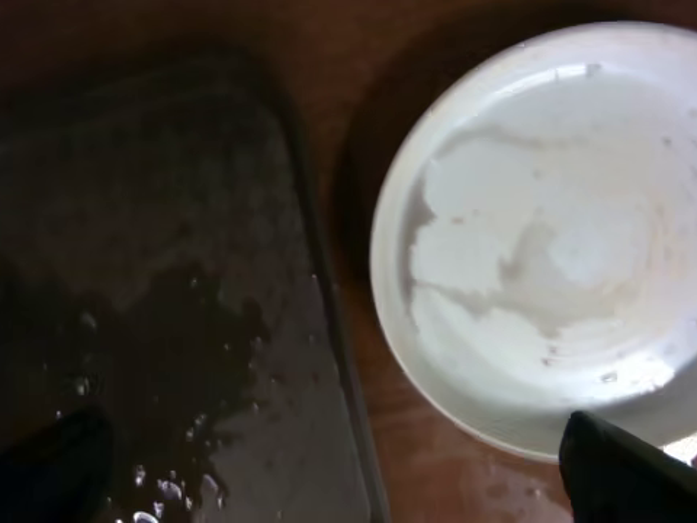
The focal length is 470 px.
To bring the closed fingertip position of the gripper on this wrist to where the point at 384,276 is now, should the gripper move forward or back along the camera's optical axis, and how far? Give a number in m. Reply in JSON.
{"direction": "forward", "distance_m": 0.130}

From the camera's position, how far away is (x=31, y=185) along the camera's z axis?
0.26 meters

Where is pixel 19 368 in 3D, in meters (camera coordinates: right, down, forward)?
(-0.202, 0.066, 0.281)

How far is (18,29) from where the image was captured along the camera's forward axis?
250 millimetres

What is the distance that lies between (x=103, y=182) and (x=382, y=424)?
204 millimetres

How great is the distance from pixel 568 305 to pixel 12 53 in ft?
1.06

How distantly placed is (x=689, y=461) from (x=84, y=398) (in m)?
0.33

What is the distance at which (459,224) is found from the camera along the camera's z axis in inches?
8.95

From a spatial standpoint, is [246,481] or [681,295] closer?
[681,295]

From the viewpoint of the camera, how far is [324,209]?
9.57 inches

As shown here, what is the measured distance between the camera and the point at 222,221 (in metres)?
0.25

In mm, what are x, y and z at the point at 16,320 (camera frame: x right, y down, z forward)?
(-200, 35, 276)

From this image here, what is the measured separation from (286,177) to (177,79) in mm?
78

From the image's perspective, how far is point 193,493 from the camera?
279mm

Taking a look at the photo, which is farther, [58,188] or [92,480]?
[58,188]

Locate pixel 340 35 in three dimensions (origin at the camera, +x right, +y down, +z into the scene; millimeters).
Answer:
(-4, -111, 230)

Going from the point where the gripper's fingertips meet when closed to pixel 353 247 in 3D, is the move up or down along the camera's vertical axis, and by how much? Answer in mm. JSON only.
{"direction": "up", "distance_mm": 42}

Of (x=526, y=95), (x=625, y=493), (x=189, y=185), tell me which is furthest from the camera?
(x=189, y=185)

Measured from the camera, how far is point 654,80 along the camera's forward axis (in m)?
0.20

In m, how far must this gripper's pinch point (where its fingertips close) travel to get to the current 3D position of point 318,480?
0.20

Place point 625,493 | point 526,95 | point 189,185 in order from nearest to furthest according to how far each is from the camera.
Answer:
point 625,493, point 526,95, point 189,185

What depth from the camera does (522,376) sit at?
241mm

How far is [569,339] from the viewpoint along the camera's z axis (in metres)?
0.23

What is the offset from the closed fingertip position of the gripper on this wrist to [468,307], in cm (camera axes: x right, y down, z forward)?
(6.2, -1.2, 14.0)

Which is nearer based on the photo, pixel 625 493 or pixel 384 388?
pixel 625 493

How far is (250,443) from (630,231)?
22.7 centimetres
